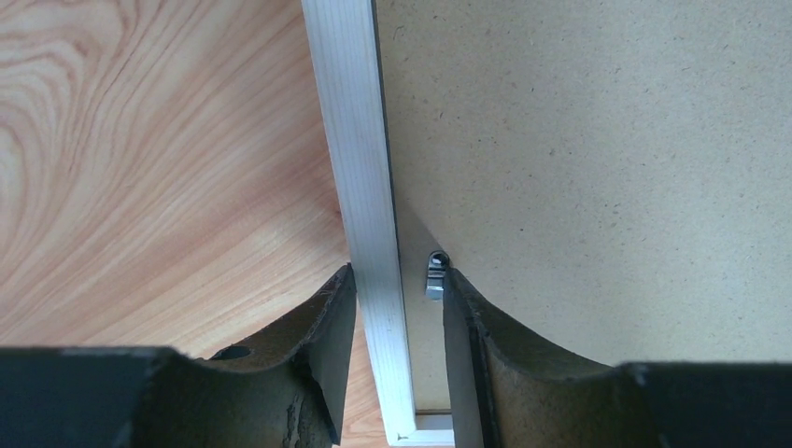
<question>How far into the scene is the small metal clip, counting from the camera? [millimeters] Format: JSON</question>
<answer>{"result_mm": 153}</answer>
<question>The small metal clip sits on which side of the fingers, left or right? Format: JSON</question>
<answer>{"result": "right"}</answer>
